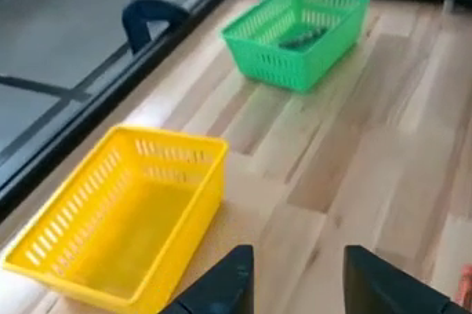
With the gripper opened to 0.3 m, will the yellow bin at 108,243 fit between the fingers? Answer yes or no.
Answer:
Yes.
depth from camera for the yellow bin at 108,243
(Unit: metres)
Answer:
0.371
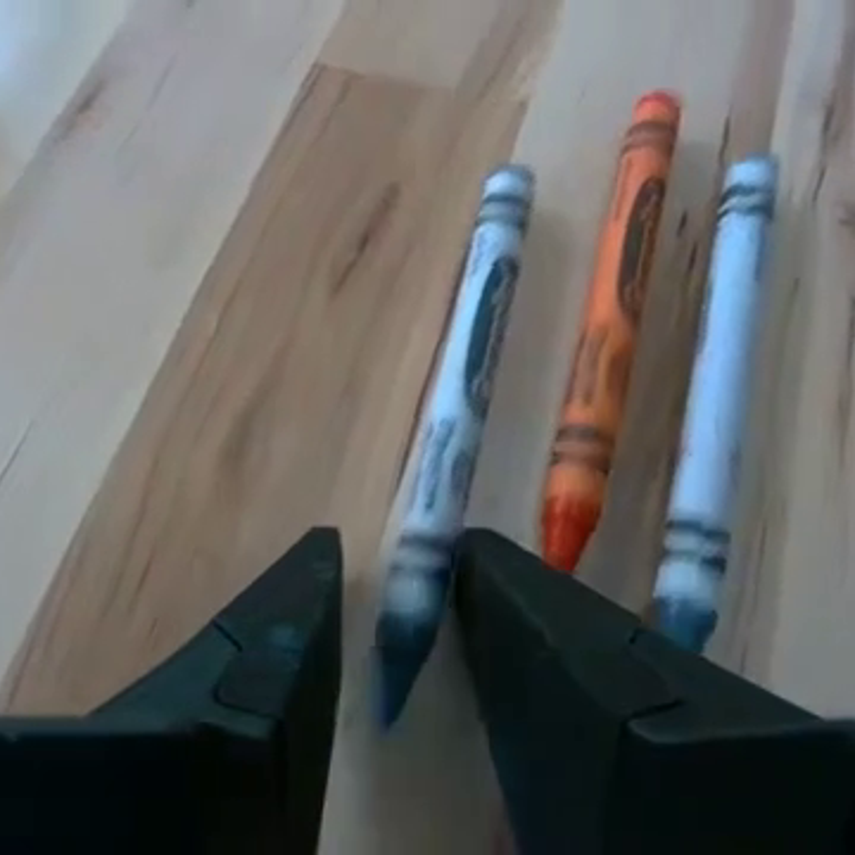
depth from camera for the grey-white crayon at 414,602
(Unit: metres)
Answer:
0.104
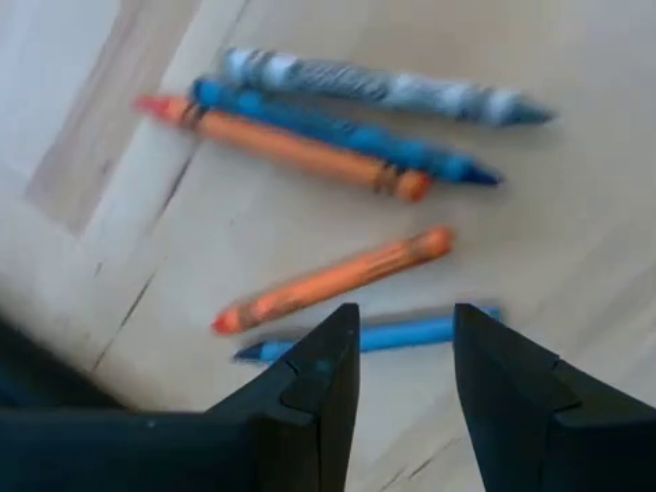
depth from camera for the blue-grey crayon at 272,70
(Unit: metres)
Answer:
0.121
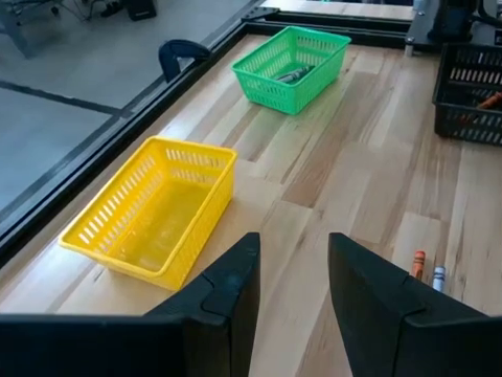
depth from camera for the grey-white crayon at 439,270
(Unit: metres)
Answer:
0.291
